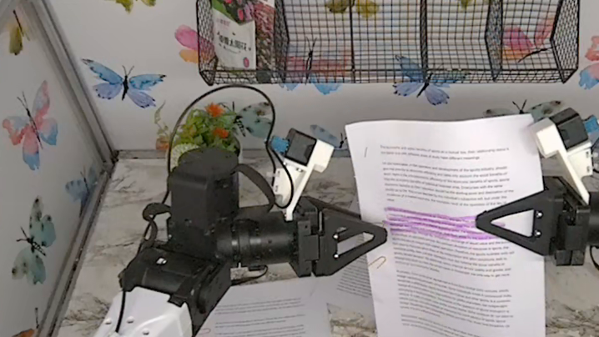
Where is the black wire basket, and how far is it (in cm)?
(330, 15), 100.1 cm
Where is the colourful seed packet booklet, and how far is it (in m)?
(235, 6), 0.916 m
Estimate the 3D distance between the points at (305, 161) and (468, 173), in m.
0.168
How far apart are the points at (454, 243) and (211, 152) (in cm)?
27.3
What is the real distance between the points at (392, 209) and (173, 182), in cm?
24.7
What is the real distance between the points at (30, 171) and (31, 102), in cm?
11.4
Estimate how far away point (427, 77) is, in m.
1.148
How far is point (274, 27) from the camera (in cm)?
89.7
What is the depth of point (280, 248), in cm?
65.1
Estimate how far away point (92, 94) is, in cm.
115.7
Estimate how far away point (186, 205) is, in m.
0.587
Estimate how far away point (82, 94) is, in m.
1.131
